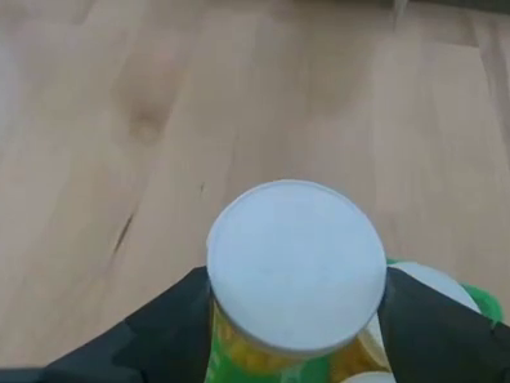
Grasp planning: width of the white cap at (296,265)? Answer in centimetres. roughly 4.5 cm
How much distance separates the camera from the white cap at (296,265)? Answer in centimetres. roughly 10.3 cm
